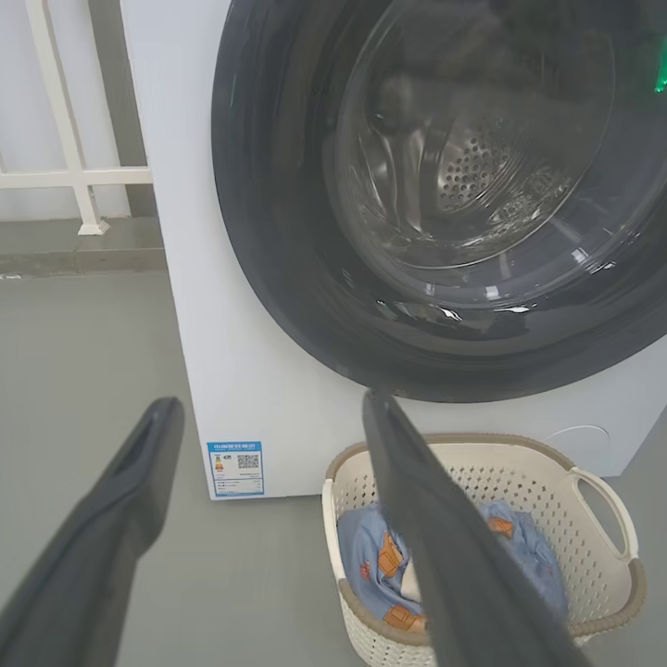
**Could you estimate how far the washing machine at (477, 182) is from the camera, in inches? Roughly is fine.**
17

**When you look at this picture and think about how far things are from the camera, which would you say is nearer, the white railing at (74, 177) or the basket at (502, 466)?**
basket

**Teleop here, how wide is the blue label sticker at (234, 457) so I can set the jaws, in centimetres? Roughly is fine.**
6

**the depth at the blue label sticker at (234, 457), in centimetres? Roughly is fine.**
54

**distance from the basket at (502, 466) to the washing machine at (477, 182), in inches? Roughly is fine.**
13

